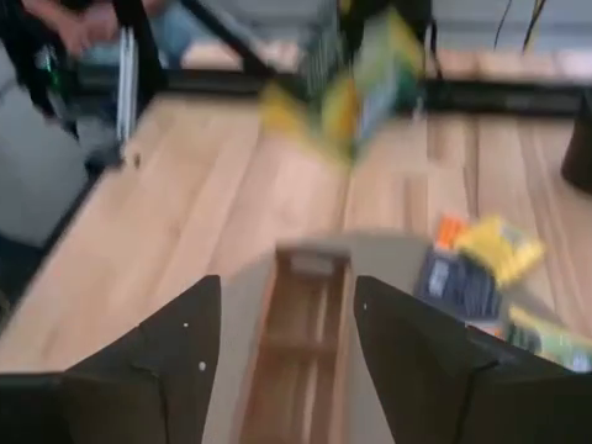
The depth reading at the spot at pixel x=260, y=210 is 48.6 cm.
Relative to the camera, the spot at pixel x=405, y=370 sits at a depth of 8.2 cm.
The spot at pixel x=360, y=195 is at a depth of 49.8 cm.
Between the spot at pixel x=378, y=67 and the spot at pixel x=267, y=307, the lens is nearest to the spot at pixel x=378, y=67.
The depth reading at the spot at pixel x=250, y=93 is 62.5 cm.
